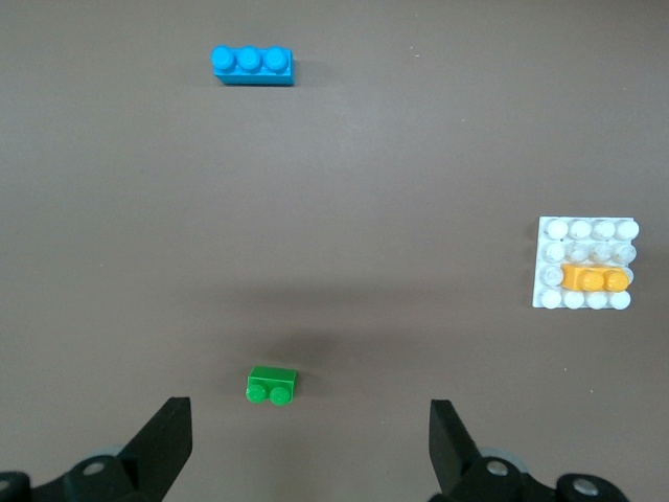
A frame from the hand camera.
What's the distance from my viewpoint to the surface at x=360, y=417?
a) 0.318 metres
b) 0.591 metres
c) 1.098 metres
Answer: b
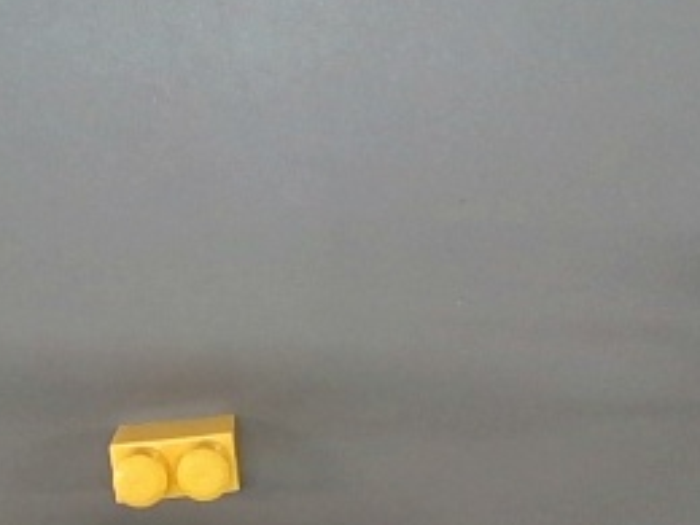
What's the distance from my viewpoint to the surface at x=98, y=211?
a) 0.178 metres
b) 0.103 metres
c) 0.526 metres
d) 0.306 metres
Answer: c
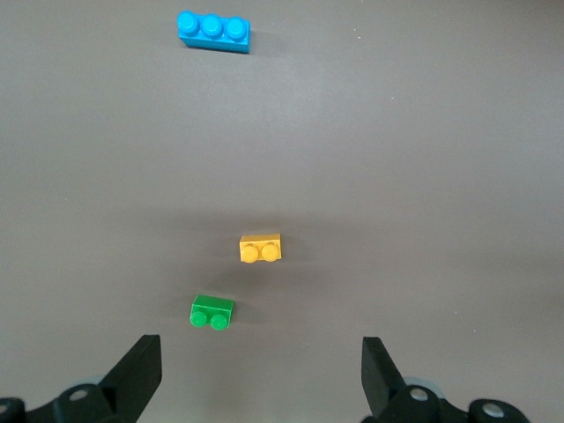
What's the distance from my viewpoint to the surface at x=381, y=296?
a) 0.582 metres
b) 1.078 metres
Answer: a
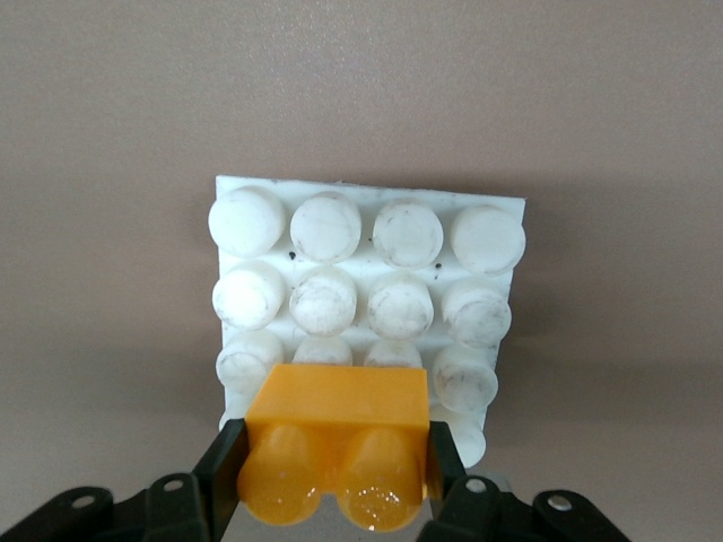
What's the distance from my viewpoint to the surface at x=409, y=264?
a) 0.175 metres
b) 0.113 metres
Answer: a
